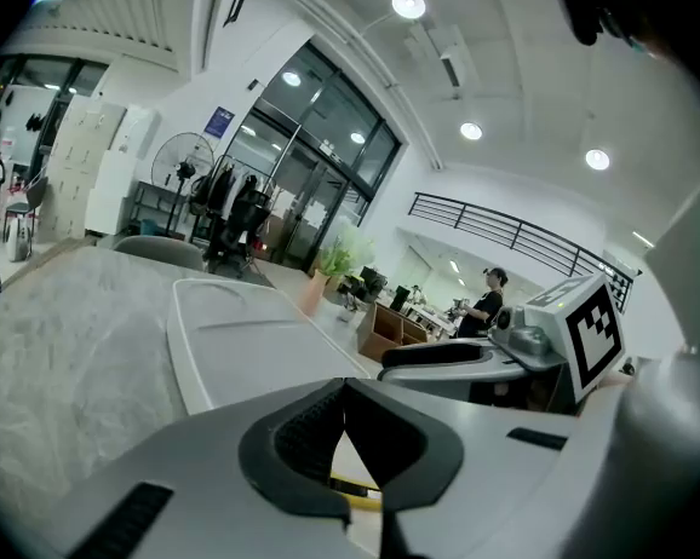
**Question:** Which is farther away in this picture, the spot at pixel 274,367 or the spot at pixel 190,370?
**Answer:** the spot at pixel 274,367

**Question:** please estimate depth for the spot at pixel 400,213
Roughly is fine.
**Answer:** approx. 5.1 meters

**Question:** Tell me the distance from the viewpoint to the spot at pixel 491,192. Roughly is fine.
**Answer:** approx. 3.8 meters

